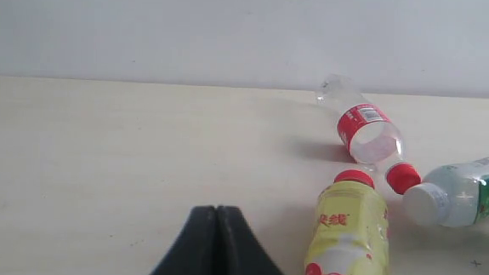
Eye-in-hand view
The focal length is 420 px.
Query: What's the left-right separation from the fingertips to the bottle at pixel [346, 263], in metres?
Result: Right: 0.093 metres.
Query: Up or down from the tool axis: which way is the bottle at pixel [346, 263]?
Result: Down.
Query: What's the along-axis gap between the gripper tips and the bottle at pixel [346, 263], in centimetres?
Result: 14.8 centimetres.
